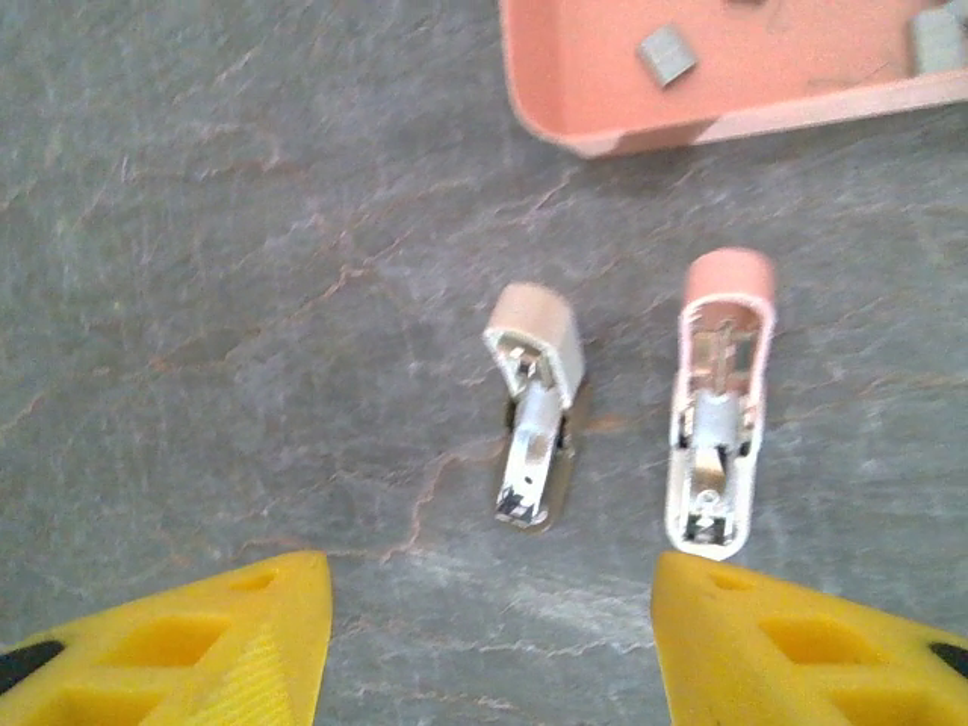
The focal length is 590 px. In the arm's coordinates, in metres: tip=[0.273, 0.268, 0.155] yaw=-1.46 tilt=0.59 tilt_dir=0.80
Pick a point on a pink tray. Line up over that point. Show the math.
Pink tray: at (784, 64)
Spot straight below the gripper: (635, 448)
Error right in the image ≈ 0.050 m
Error up in the image ≈ 0.133 m
Image right, in the arm's axes = (cos(yaw), sin(yaw)) = (cos(-1.46), sin(-1.46)) = (0.111, -0.994)
Image up, in the arm's axes = (-sin(yaw), cos(yaw)) = (0.994, 0.111)
Move = error right * image right + error up * image up = 0.050 * (0.111, -0.994) + 0.133 * (0.994, 0.111) = (0.138, -0.035) m
New position = tip + move = (0.273, 0.268) + (0.138, -0.035) = (0.411, 0.233) m
Length of the move = sqrt(0.138^2 + (-0.035)^2) = 0.142 m
Lined up to begin with (within 0.02 m)? 0.142 >= 0.02, so no
